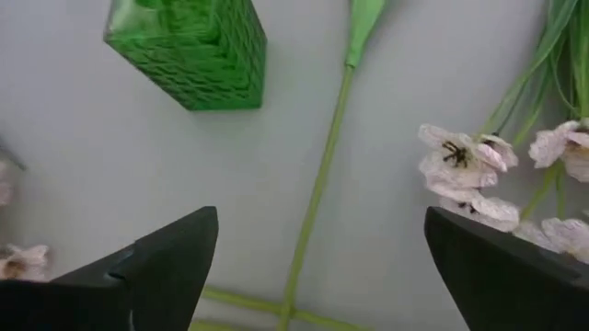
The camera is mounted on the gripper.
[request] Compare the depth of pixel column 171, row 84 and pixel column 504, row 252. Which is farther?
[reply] pixel column 171, row 84
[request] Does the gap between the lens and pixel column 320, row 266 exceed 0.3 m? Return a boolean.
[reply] false
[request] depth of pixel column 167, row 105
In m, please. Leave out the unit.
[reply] 0.191
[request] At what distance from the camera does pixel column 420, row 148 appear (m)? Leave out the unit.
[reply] 0.156
